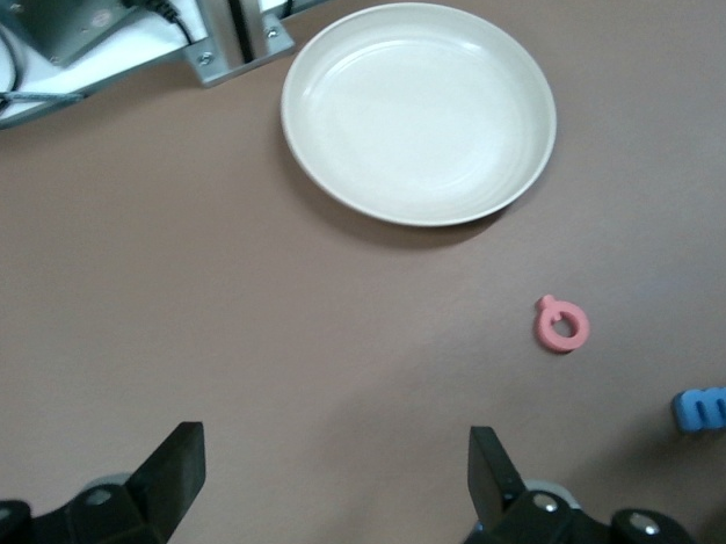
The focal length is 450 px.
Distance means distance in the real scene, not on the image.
1. Straight-line distance, pixel 205,289 to pixel 317,188?
10.7 centimeters
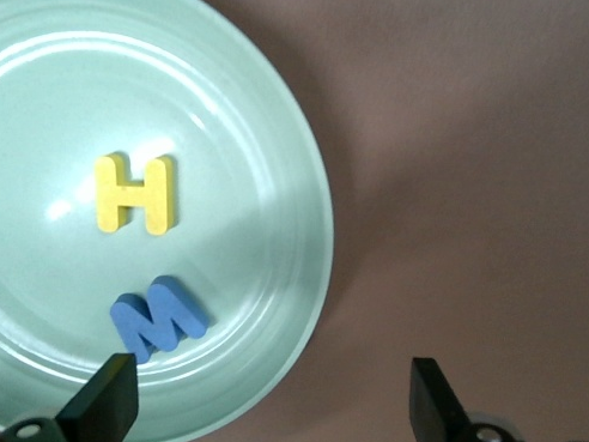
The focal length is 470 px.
2. Straight-line distance, pixel 133,199 to pixel 109,47?
6.0 centimeters
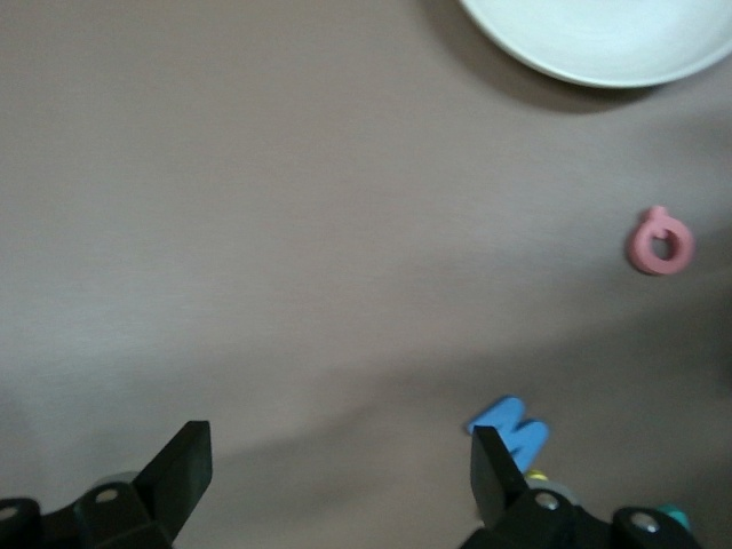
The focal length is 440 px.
3. Straight-line distance, pixel 633,129 to pixel 646,260?
7.8 centimeters
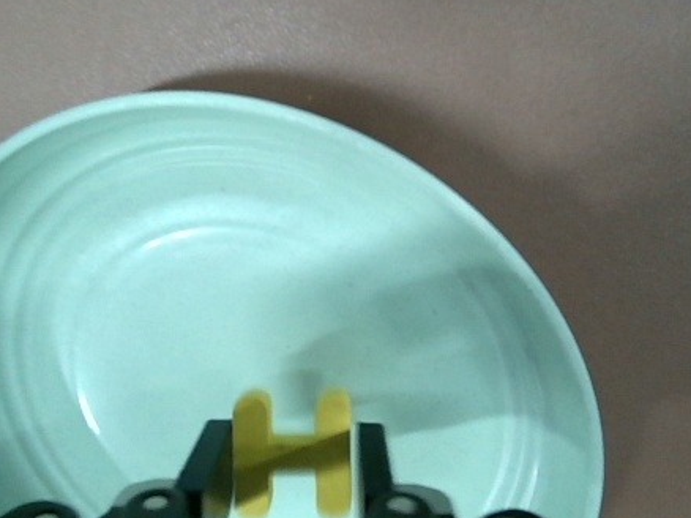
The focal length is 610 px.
4. Straight-line distance, pixel 587,348 to pixel 606,286?
1.9 centimeters
